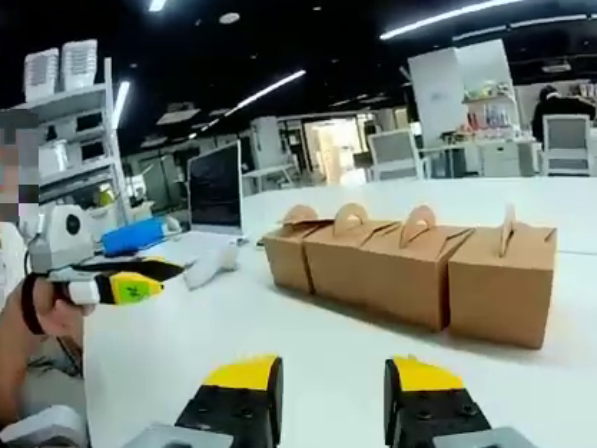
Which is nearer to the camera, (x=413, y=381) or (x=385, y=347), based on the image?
(x=413, y=381)

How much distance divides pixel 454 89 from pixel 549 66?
211.7cm

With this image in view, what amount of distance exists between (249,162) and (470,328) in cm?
579.4

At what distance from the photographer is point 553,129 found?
1721 mm

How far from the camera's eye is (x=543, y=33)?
10.008 ft

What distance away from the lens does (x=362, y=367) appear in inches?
10.02

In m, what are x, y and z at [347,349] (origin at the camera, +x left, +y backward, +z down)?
(-0.047, -0.286, 0.129)

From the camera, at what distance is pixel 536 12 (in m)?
2.475

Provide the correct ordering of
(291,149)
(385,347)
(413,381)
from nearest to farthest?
1. (413,381)
2. (385,347)
3. (291,149)

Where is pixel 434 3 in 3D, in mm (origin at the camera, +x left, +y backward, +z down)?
(-1583, -2691, -2726)

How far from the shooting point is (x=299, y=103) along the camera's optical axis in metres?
5.198

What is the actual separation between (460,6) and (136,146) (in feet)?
19.221

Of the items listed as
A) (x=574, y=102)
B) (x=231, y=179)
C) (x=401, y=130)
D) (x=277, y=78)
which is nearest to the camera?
(x=231, y=179)

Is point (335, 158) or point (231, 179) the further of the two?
point (335, 158)

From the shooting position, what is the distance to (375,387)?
8.83 inches

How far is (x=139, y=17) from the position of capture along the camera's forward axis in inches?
87.12

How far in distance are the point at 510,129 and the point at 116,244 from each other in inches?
152.96

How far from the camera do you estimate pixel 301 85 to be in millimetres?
5032

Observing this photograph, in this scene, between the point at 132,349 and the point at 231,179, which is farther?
the point at 231,179

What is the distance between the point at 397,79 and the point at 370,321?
555.7cm

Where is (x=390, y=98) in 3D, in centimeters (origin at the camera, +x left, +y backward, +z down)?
(-164.4, -502.5, -232.8)

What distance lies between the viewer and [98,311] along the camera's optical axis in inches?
20.34

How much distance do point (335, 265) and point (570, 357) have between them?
11.17 inches
